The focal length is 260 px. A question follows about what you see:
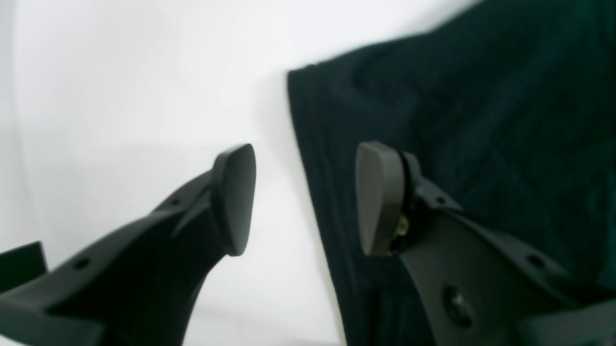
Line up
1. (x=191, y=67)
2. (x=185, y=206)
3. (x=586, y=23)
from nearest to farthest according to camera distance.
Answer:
(x=185, y=206)
(x=586, y=23)
(x=191, y=67)

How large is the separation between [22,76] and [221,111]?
22.7cm

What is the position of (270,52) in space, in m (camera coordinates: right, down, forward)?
(-0.029, -0.086, 0.181)

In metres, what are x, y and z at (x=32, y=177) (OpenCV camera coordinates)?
(-0.285, 0.002, 0.259)

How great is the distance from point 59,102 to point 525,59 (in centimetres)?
36.5

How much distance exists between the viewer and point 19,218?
0.271 meters

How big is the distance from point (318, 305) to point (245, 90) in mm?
166

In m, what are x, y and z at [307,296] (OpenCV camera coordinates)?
(-0.004, 0.089, 0.193)

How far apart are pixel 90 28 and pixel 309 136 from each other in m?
0.218

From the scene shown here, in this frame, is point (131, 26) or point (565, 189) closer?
point (565, 189)

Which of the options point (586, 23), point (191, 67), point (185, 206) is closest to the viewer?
point (185, 206)

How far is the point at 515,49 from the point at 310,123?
12.4cm

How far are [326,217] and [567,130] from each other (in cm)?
14.8

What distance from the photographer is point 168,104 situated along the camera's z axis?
20.7 cm

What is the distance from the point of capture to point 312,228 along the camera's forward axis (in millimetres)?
187

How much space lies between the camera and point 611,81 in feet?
0.443

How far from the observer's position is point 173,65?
20.3cm

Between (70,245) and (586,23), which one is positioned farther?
(70,245)

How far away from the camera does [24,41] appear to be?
24.3 centimetres

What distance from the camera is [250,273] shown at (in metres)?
0.203

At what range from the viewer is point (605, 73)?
5.32 inches

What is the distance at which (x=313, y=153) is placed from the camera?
17.9 centimetres
